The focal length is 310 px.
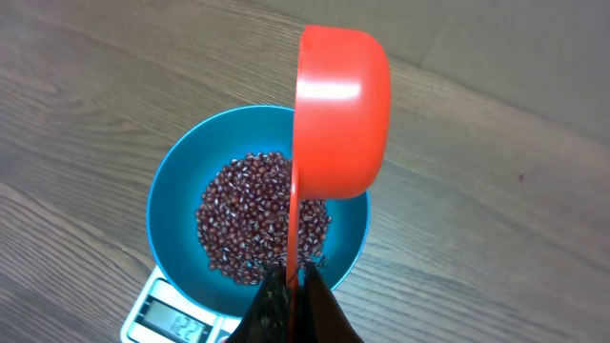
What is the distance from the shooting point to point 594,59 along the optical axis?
12.79 inches

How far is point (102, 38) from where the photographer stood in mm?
419

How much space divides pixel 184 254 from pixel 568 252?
39.3 centimetres

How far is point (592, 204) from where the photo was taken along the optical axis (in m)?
0.357

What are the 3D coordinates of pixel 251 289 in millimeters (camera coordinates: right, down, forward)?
(-43, 99, 257)

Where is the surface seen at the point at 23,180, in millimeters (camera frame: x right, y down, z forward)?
(-304, 11, 333)

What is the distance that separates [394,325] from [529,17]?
0.343 metres

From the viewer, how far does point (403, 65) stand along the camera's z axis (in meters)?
0.426

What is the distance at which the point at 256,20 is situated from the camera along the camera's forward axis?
447mm

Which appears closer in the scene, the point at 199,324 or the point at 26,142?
the point at 199,324

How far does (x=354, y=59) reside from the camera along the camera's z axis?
93 mm

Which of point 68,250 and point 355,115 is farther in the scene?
point 68,250

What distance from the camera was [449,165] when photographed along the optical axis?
0.368 meters

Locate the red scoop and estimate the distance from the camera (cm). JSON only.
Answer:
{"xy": [340, 113], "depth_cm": 8.9}

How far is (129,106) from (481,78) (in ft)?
1.471

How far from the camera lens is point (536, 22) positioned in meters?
0.320

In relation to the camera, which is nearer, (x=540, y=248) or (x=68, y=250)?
(x=68, y=250)

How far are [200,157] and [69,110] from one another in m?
0.225
